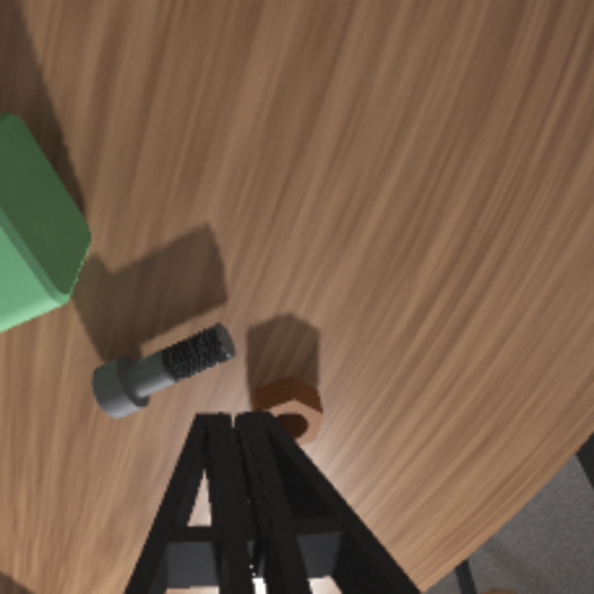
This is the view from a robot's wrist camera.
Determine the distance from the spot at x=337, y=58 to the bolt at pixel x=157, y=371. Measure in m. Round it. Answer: Approximately 0.09 meters.
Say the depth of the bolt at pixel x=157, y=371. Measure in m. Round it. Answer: It's roughly 0.13 meters from the lens.
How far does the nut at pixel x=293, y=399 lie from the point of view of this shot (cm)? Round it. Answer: The depth is 14 centimeters.
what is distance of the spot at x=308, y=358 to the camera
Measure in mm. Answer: The camera is 146 millimeters from the spot at x=308, y=358.
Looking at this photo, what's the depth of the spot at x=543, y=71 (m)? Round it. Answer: The spot at x=543, y=71 sits about 0.11 meters away.
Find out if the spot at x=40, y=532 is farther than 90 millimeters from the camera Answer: Yes
